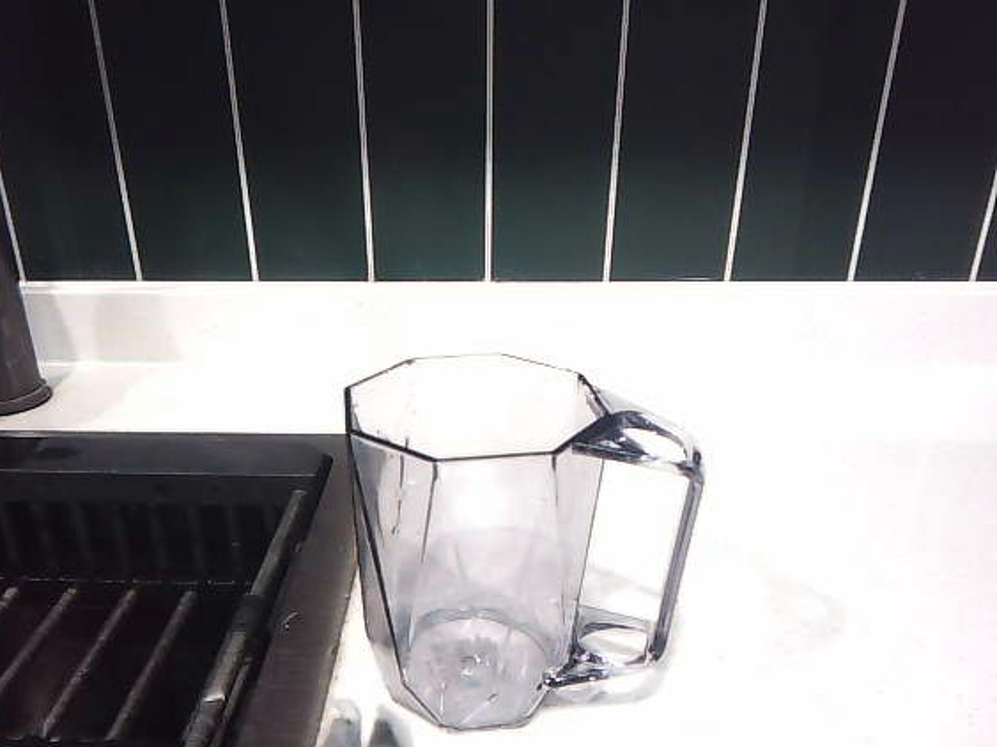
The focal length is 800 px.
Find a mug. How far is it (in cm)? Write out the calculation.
Pixel: (475, 423)
Opposite edges: (516, 358), (546, 693)
Size in pixels = sqrt((546 - 516)**2 + (693 - 358)**2) = 336 px
Real size ~ 10.8 cm
Distance = focal length * real size / size in pixels = 800 * 10.8 / 336 = 25.7 cm
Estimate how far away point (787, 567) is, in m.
0.335
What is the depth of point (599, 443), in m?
0.215
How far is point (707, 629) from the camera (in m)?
0.301
